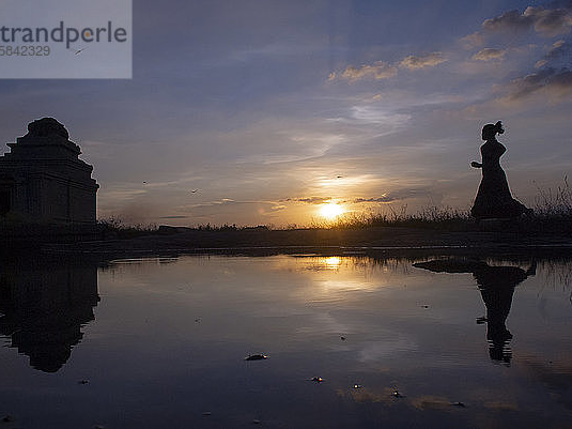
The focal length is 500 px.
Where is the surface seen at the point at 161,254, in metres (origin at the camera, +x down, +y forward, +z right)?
(1.07, 13.41, -3.34)

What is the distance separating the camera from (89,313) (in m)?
4.16

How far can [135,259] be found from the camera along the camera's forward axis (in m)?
11.0

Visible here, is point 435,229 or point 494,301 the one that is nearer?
point 494,301

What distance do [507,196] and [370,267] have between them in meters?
10.2

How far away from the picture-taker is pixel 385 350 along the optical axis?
9.37ft

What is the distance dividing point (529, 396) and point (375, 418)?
2.32ft

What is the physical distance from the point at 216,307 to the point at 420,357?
2.23m

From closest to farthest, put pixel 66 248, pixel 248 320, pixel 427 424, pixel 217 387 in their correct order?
pixel 427 424
pixel 217 387
pixel 248 320
pixel 66 248

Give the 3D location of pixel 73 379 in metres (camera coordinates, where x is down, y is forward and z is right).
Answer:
(0.80, 2.42, -1.03)

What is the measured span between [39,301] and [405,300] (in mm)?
3568

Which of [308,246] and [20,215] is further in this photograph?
[20,215]

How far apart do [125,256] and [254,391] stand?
10.9 m

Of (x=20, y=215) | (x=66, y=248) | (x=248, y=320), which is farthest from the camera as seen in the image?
(x=20, y=215)

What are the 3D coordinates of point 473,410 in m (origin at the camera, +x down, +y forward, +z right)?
(0.77, 1.93, 0.73)

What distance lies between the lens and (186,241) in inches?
714

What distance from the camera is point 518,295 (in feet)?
15.4

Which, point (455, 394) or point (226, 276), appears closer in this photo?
point (455, 394)

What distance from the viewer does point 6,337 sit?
133 inches

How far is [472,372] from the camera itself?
2380 millimetres

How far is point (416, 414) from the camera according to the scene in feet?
6.23

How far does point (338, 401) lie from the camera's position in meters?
2.06

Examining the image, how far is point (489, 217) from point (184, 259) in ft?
35.5
